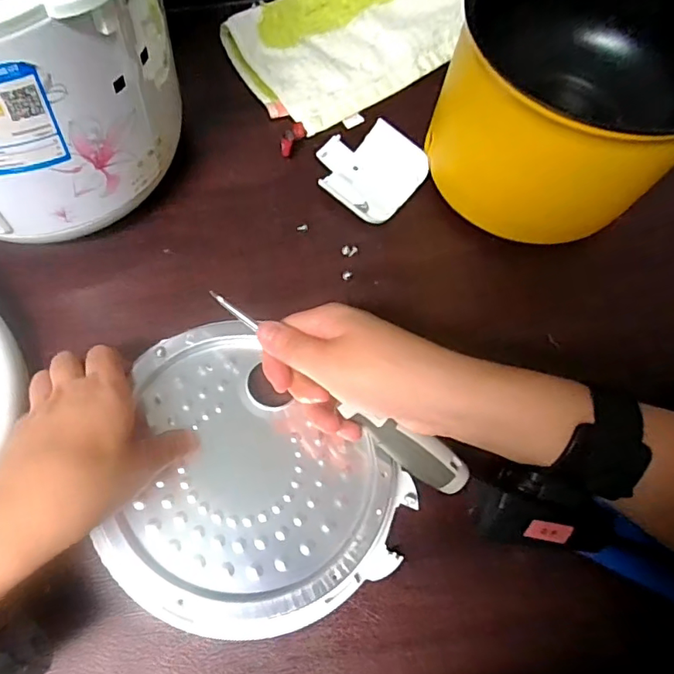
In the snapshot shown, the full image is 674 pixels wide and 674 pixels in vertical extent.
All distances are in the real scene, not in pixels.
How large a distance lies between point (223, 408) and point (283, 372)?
0.060m

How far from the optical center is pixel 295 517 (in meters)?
0.315

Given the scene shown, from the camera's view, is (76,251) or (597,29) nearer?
(76,251)

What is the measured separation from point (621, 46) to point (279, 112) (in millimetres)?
249

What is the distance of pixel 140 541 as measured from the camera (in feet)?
0.955

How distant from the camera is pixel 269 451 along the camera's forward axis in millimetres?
332

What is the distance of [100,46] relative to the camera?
0.908ft

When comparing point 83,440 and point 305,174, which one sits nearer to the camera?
point 83,440

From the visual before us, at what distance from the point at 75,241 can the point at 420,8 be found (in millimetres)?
375

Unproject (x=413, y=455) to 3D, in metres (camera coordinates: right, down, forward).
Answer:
(0.044, 0.071, 0.319)

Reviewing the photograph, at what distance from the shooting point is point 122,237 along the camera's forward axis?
383mm

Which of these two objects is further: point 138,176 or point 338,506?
point 138,176

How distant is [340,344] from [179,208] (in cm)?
20.9

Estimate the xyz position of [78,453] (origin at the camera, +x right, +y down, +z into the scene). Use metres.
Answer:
(-0.123, 0.056, 0.234)

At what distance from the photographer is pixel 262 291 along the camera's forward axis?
0.393m

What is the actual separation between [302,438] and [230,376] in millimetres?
63

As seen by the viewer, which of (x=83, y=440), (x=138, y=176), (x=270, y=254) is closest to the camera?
(x=83, y=440)

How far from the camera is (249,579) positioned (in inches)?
11.62

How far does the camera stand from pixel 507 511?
0.288 meters

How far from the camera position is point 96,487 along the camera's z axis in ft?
0.756

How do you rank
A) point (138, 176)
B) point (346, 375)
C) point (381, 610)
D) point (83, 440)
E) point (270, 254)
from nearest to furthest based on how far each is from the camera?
point (83, 440), point (346, 375), point (381, 610), point (138, 176), point (270, 254)

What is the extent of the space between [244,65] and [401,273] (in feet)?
0.778

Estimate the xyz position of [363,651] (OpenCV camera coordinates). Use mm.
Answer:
(15, 186, 301)
